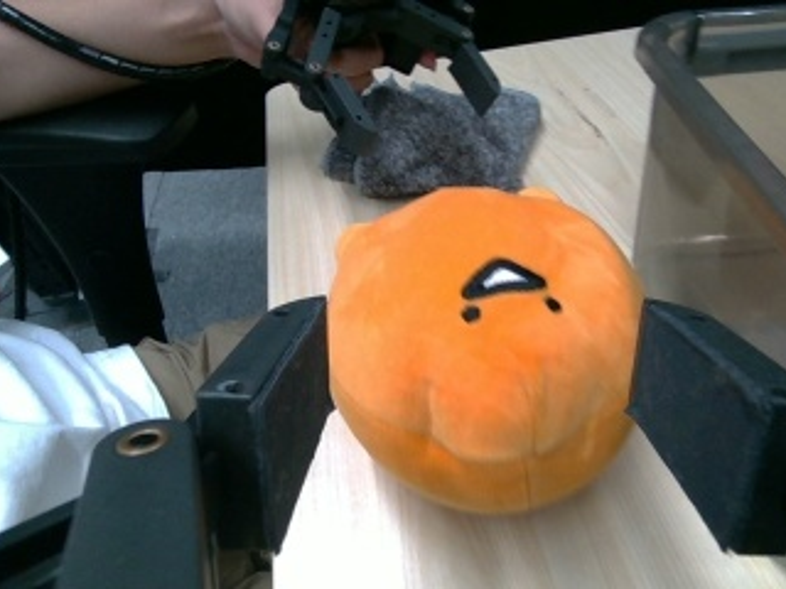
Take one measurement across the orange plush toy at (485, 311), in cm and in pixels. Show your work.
Physical size ~ 11.7 cm
Endpoints: (478, 511), (490, 190)
Size in pixels = sqrt((490 - 478)**2 + (511 - 190)**2) = 321 px
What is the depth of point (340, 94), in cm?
27.4
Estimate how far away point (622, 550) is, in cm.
20.7
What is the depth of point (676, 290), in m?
0.259
